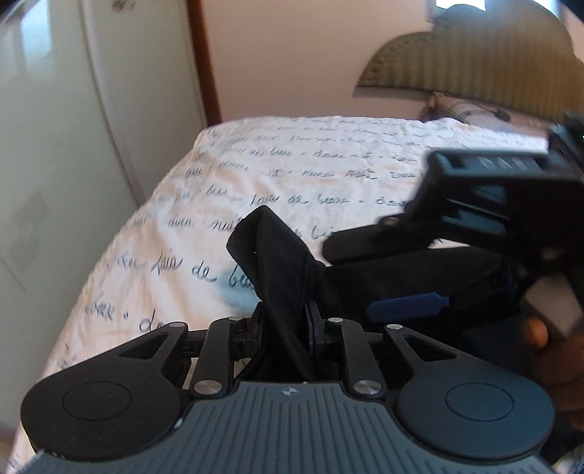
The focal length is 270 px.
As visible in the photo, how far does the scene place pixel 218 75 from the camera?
1217 millimetres

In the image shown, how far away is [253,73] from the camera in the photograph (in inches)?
47.39

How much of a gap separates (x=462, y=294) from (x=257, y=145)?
1.339 feet

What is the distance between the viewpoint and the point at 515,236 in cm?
9.1

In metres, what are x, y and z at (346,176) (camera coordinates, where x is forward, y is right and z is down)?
(0.361, 0.079, -0.096)

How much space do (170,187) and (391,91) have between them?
1268 millimetres

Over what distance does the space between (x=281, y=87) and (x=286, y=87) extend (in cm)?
2.9

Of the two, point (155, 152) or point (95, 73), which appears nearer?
point (95, 73)

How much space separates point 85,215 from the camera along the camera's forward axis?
0.536 m

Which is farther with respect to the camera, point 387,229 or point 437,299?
point 437,299

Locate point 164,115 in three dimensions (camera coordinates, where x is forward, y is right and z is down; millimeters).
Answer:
(910, -495, -517)

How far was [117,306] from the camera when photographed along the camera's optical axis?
0.204 meters

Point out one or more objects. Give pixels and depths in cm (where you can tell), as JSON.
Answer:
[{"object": "padded headboard", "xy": [474, 62], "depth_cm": 91.1}, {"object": "white bedspread", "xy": [292, 164], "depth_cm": 39.4}, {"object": "pants", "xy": [277, 255]}]

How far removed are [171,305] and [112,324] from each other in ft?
0.190

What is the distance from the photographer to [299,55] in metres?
1.119

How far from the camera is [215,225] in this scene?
0.934 ft

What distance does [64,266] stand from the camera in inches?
18.31

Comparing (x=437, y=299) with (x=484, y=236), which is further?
(x=437, y=299)
